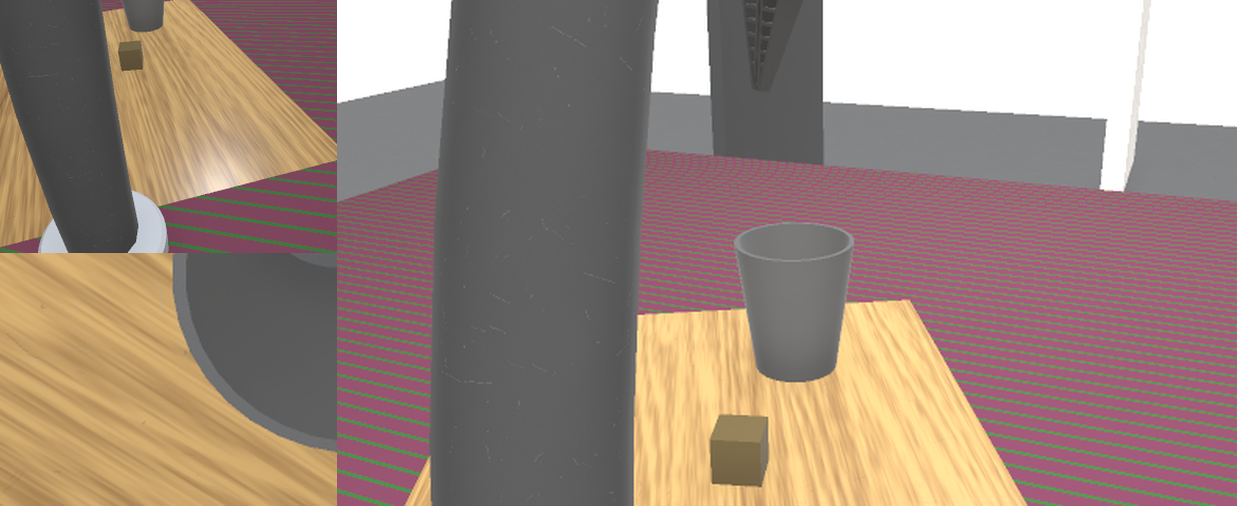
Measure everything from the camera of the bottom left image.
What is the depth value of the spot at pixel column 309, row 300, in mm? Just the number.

270

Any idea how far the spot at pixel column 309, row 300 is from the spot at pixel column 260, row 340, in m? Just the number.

0.039

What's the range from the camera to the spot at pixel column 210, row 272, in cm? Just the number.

22.4

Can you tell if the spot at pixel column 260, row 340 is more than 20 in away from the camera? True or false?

false

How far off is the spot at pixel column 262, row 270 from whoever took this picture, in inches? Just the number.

10.5

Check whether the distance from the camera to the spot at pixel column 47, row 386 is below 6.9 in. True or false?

false

